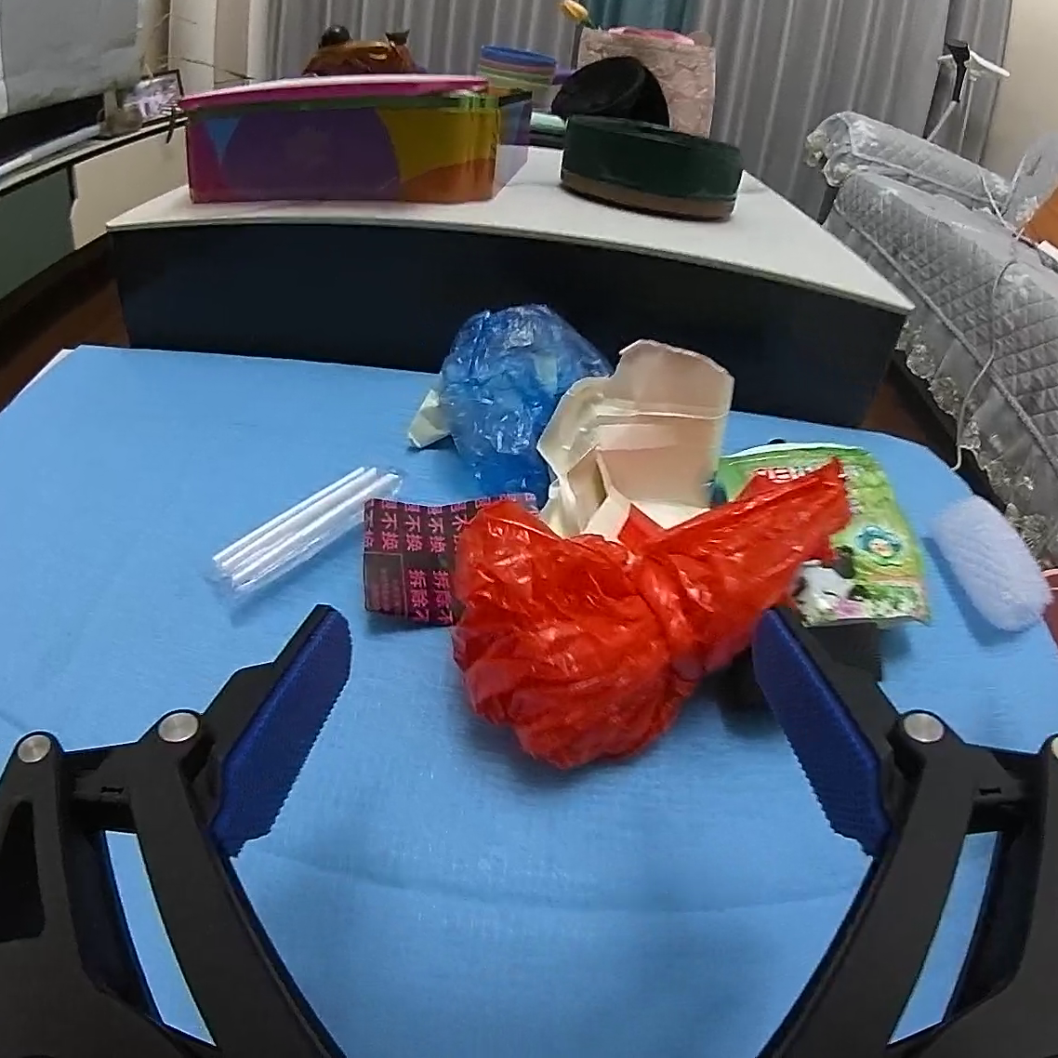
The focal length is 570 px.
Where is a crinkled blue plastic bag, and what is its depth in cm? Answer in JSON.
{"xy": [508, 388], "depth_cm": 26.8}
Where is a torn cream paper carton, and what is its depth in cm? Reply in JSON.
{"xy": [648, 436], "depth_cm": 26.4}
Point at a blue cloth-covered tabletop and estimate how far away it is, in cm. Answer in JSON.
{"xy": [88, 500], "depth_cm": 23.5}
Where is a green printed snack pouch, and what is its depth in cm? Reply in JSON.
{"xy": [869, 538], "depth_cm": 23.7}
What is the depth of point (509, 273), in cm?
32.9
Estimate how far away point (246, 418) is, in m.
0.306
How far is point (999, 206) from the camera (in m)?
1.315
